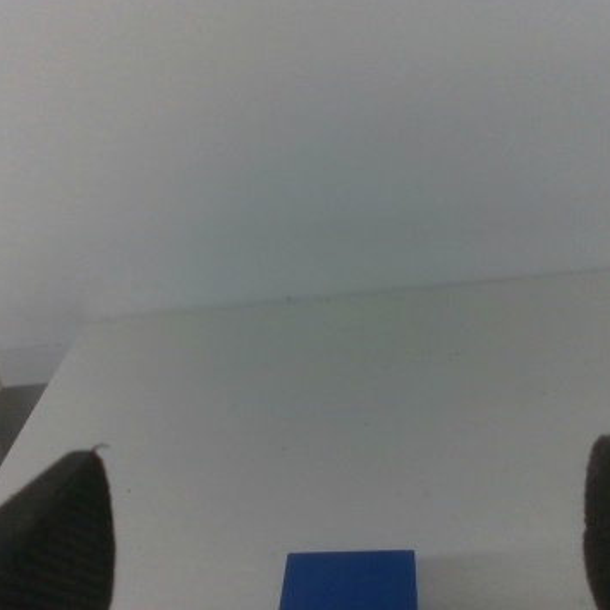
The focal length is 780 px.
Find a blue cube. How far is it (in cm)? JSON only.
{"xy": [335, 581], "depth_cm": 29.1}
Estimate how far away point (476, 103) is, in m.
0.577
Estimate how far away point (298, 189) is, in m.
0.605
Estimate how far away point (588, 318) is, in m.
0.569
